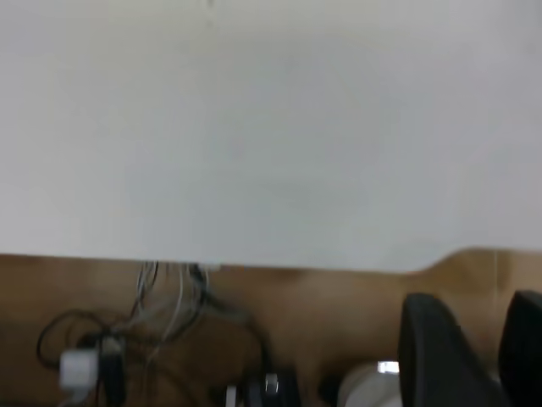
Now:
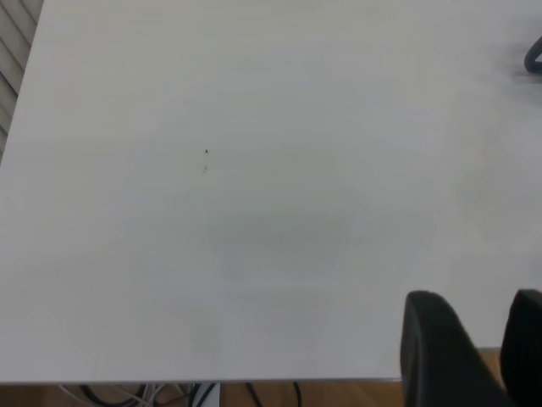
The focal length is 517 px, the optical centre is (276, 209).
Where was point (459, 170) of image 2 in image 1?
[504, 45]
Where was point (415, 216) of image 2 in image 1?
[445, 99]
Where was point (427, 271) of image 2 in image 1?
[449, 163]
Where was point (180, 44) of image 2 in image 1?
out of view
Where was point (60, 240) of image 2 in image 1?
[51, 104]
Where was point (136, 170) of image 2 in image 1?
[131, 24]
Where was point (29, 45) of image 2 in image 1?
out of view
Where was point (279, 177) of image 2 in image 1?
[295, 42]
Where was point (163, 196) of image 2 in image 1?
[163, 58]
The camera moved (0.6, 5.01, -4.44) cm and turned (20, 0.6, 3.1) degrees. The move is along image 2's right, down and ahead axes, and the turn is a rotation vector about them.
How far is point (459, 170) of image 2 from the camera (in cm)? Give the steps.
Same point in image 1: (504, 45)
Lens distortion: small
Corrected for the turn = (504, 45) rotated by (-20, -0.6, -3.1) degrees = (483, 220)
Shift in y = 220 − 170 = 50 px
Pixels from centre = 220 − 209 = 11 px
Depth = (focal length × move down − pixels from centre × move ahead) ÷ shift = (517 × 5.01 − 11 × (-4.44)) ÷ 50 = (2590.17 − (-48.84)) ÷ 50 = 2639.01 ÷ 50 = 52.8 cm
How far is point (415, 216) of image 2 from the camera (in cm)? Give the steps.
Same point in image 1: (445, 99)
Lens distortion: small
Corrected for the turn = (445, 99) rotated by (-20, -0.6, -3.1) degrees = (435, 273)
Shift in y = 273 − 216 = 57 px
Pixels from centre = 273 − 209 = 64 px
Depth = (focal length × move down − pixels from centre × move ahead) ÷ shift = (517 × 5.01 − 64 × (-4.44)) ÷ 57 = (2590.17 − (-284.16)) ÷ 57 = 2874.33 ÷ 57 = 50.4 cm
